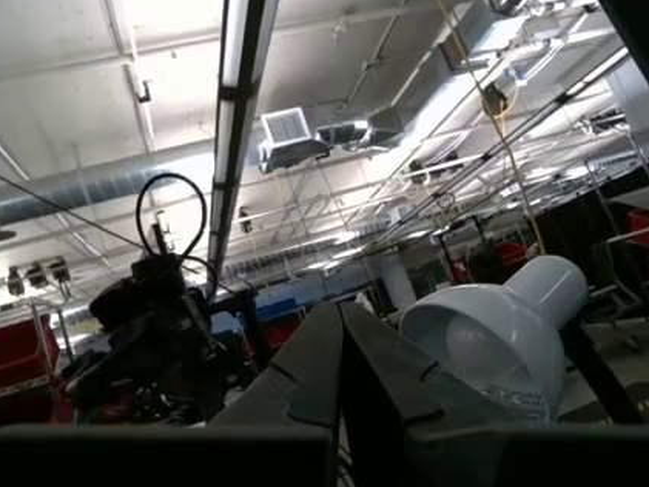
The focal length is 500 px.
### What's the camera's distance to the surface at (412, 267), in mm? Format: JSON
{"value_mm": 5336}

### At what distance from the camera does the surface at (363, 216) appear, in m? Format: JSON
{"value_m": 5.244}

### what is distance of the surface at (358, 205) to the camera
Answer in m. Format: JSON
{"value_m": 5.233}

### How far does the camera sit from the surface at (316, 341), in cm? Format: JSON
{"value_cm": 8.4}

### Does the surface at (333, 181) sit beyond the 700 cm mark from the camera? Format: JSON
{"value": false}

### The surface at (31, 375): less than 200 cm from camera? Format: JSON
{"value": false}

